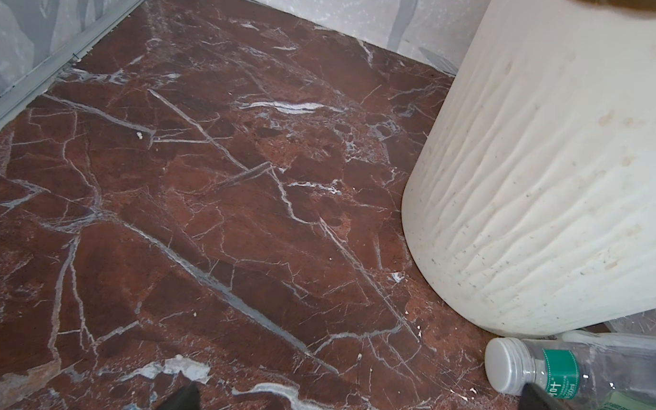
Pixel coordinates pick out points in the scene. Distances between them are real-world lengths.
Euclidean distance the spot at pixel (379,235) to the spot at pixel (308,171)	10.0 centimetres
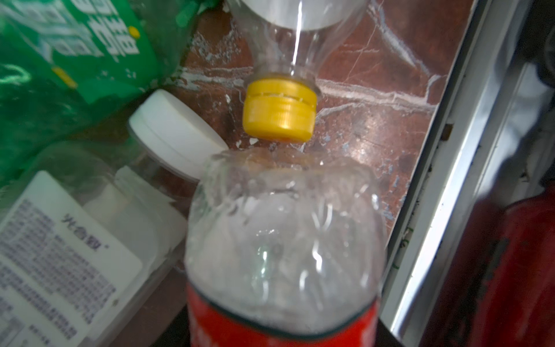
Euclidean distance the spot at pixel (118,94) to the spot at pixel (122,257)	5.9 centimetres
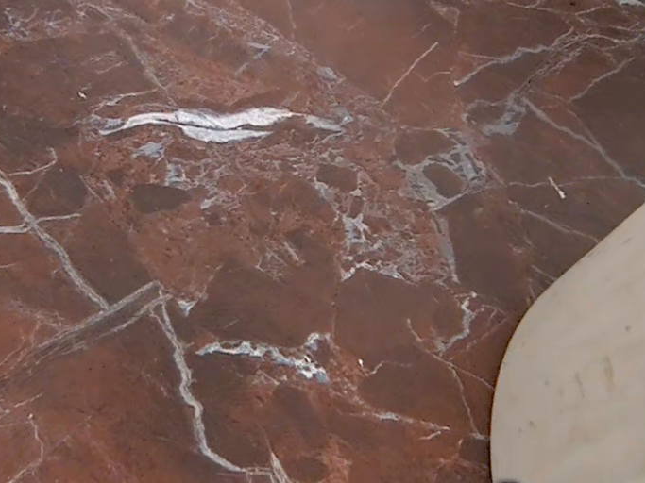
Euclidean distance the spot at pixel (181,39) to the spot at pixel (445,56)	15.0 centimetres
